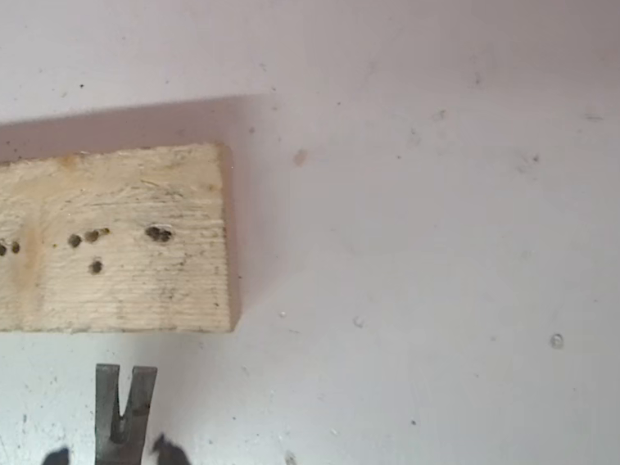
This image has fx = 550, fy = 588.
From the lens, the surface at (535, 97) is about 29 cm away.
The Euclidean distance from the surface at (296, 255) to the surface at (459, 250) measures 7 cm.
In camera coordinates, the surface at (613, 454) has a depth of 29 cm.
